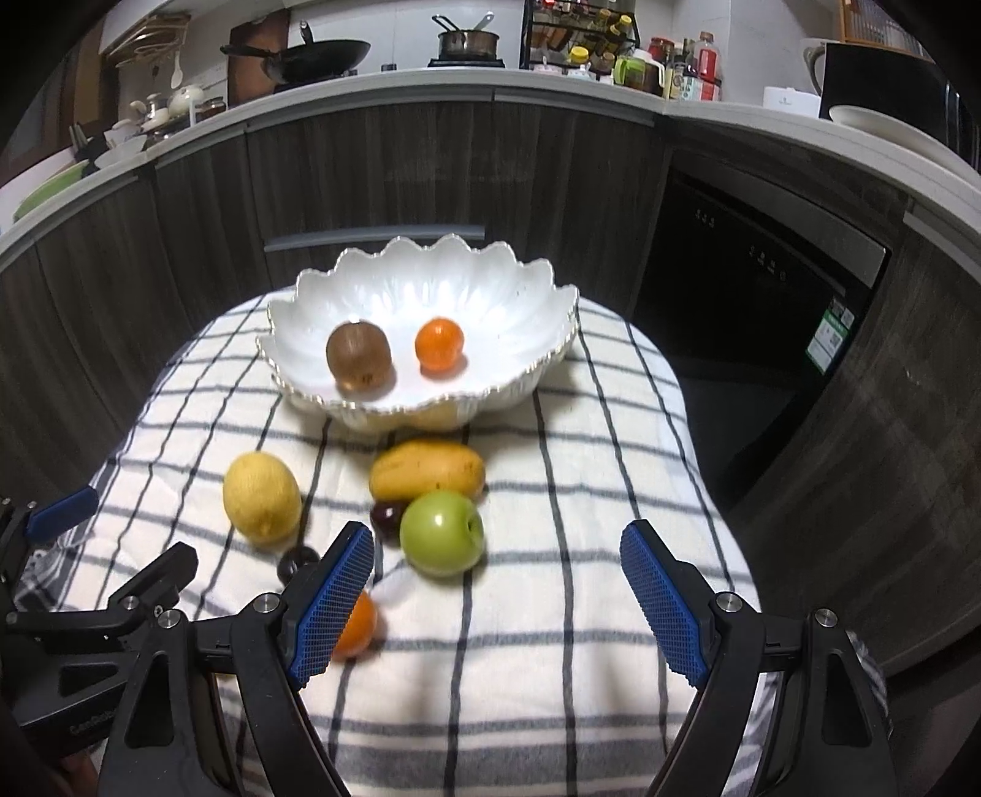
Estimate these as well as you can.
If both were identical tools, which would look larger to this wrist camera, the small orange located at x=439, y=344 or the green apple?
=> the green apple
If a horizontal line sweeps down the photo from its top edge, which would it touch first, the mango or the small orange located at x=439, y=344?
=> the small orange
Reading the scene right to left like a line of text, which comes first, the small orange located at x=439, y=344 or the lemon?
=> the small orange
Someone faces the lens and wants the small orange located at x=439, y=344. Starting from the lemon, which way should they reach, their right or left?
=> left
